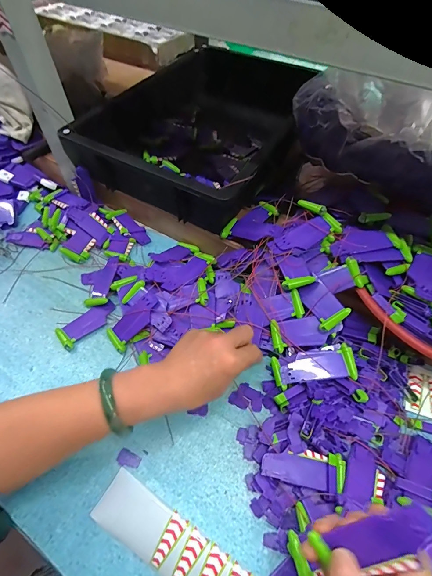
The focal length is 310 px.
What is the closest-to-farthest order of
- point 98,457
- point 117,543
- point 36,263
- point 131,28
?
point 117,543, point 98,457, point 36,263, point 131,28

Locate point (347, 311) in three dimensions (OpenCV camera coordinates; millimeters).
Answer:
(163, 30, 385)

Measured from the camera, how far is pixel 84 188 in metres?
0.572

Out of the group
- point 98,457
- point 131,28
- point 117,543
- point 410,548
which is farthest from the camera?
point 131,28

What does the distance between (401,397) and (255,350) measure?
20.2cm

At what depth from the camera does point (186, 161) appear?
58.9 centimetres

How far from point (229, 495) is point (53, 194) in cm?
58.3

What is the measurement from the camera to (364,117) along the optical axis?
1.562 ft

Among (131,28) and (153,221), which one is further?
(131,28)

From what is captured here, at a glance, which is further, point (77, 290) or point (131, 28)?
point (131, 28)

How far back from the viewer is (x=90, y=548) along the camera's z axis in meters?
0.322

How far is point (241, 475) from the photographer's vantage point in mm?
356

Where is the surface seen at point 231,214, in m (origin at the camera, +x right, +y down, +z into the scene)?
(0.024, -0.113, 0.480)

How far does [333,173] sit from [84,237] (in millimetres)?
429

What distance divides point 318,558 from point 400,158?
1.552 ft

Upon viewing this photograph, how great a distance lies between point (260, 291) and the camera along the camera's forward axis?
1.372 ft

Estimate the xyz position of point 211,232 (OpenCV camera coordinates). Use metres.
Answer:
(-0.007, -0.087, 0.489)

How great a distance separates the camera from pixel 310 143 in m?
0.507

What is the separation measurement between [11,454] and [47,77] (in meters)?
0.484

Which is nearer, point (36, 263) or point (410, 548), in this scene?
point (410, 548)

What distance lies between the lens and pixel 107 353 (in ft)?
1.433

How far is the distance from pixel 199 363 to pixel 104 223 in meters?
0.356

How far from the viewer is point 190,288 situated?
0.445 meters
